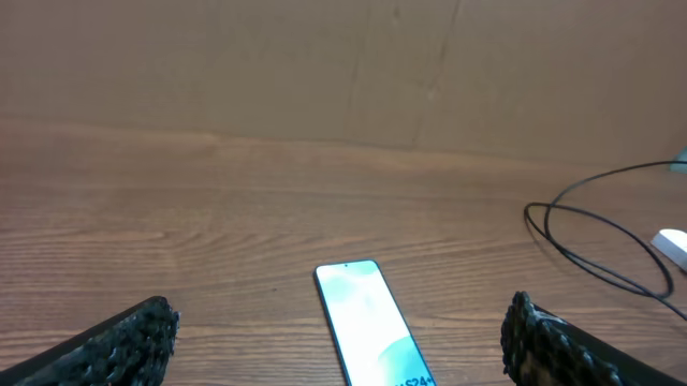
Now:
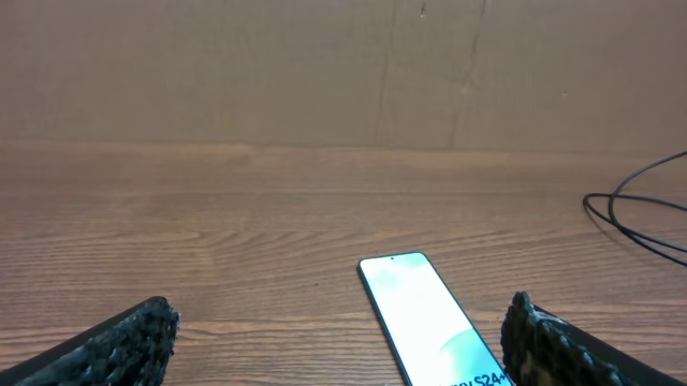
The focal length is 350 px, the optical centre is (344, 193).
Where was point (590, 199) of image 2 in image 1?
[530, 209]
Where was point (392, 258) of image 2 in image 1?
[346, 266]
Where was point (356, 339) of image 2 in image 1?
[308, 344]
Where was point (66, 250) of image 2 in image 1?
[25, 248]
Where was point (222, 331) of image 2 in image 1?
[185, 336]
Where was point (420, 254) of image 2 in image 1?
[371, 262]
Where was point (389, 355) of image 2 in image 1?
[335, 359]
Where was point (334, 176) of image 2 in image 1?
[298, 174]
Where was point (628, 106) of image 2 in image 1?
[576, 120]
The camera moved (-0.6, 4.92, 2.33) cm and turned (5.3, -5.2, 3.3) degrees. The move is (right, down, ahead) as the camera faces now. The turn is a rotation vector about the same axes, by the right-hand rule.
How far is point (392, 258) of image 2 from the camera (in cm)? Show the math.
In image 1: (346, 266)
Lens distortion: small
Corrected for the turn = (346, 266) rotated by (-5.3, 5.2, -3.3) degrees = (384, 300)
Shift in y = 300 - 258 = 42 px
Pixels from centre = 300 - 193 = 107 px
Depth = (focal length * move down - pixels from centre * move ahead) / shift = (350 * 4.92 - 107 * 2.33) / 42 = (1722 - 249.31) / 42 = 1472.69 / 42 = 35.1 cm
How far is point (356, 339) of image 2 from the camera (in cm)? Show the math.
In image 1: (308, 344)
Lens distortion: small
Corrected for the turn = (308, 344) rotated by (-5.3, 5.2, -3.3) degrees = (349, 384)
Shift in y = 384 - 339 = 45 px
Pixels from centre = 384 - 193 = 191 px
Depth = (focal length * move down - pixels from centre * move ahead) / shift = (350 * 4.92 - 191 * 2.33) / 45 = (1722 - 445.03) / 45 = 1276.97 / 45 = 28.4 cm
